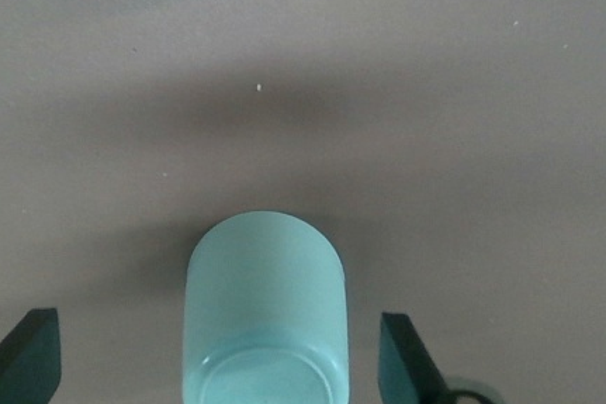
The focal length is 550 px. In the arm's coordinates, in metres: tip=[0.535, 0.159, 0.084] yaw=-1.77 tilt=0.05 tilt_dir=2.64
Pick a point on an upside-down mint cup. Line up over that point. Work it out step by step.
Upside-down mint cup: pixel (263, 338)
Where the gripper would land: (234, 252)
Offset right in the picture ≈ 0.012 m
Offset up in the picture ≈ -0.011 m
Picture right, in the arm's axes = (cos(yaw), sin(yaw)) = (cos(-1.77), sin(-1.77)) = (-0.198, -0.980)
Picture up, in the arm's axes = (-sin(yaw), cos(yaw)) = (0.980, -0.198)
Move = offset right · picture right + offset up · picture up = 0.012 · (-0.198, -0.980) + (-0.011) · (0.980, -0.198) = (-0.013, -0.010) m
Goal = tip + move = (0.535, 0.159) + (-0.013, -0.010) = (0.522, 0.149) m
Distance to move = √((-0.013)² + (-0.010)²) = 0.016 m
Already lined up (within 0.02 m)? 0.016 < 0.02, so yes
